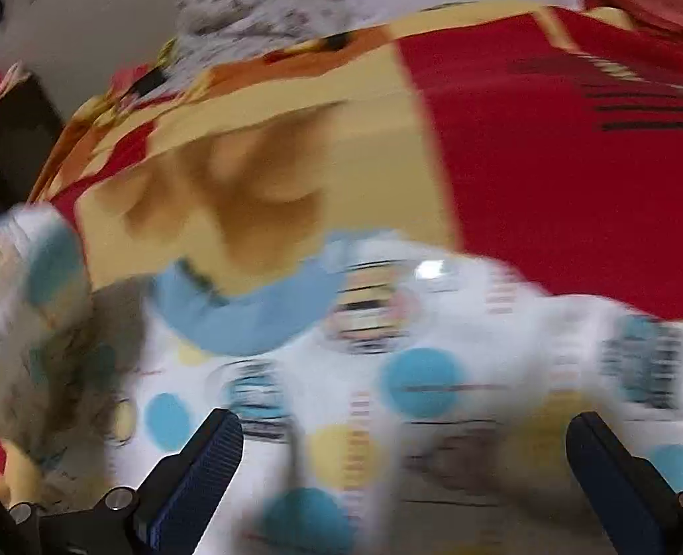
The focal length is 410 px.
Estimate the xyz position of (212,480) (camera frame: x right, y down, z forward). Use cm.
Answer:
(-3.4, 5.1, 9.1)

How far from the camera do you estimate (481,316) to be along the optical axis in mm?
133

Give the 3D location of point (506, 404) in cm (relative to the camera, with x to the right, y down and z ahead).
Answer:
(5.4, 4.2, 12.2)

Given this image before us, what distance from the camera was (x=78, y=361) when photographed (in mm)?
205

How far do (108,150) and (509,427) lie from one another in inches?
24.25

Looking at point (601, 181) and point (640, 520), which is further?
point (601, 181)

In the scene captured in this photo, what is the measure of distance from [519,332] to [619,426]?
0.048 m

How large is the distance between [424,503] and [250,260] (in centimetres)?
13.5

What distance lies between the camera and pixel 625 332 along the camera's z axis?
0.360 ft

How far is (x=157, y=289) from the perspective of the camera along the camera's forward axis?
18.7 cm

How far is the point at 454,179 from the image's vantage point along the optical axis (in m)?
0.154

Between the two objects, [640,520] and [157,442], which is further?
[157,442]

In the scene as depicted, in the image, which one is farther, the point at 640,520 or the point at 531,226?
the point at 531,226

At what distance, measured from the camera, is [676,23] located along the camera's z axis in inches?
14.15

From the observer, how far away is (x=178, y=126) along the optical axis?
353mm

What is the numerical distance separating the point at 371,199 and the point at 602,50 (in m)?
0.227

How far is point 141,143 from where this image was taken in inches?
14.14
